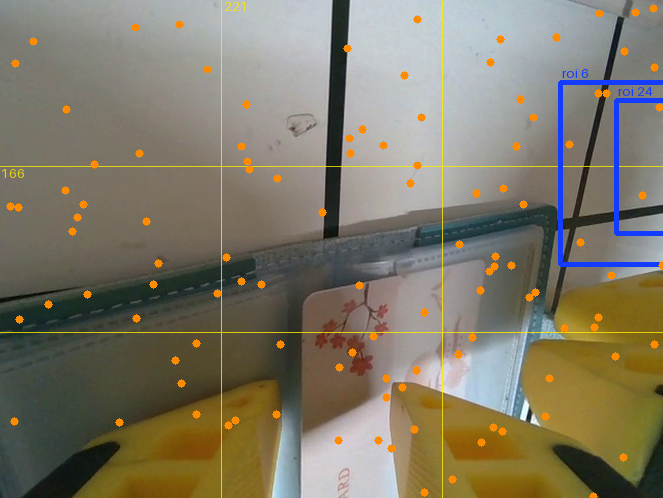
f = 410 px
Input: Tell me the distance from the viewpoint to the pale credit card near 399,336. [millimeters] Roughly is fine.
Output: 110
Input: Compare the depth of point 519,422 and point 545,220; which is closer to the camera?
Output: point 519,422
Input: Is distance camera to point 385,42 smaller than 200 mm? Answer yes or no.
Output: yes
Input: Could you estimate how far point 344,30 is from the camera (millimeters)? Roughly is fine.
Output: 81
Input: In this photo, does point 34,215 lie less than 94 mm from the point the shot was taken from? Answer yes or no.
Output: yes
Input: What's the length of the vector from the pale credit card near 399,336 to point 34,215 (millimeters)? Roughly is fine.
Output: 85
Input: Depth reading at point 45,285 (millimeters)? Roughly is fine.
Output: 68
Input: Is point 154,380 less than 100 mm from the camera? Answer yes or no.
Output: yes
